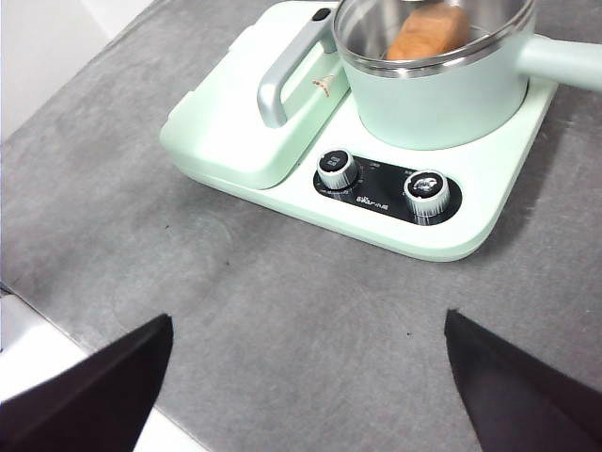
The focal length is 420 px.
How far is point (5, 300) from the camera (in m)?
0.515
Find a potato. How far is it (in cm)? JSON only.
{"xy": [428, 31], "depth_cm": 33.0}
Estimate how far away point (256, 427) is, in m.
0.341
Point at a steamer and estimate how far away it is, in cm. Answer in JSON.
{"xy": [433, 104], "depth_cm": 33.2}
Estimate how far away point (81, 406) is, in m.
0.081
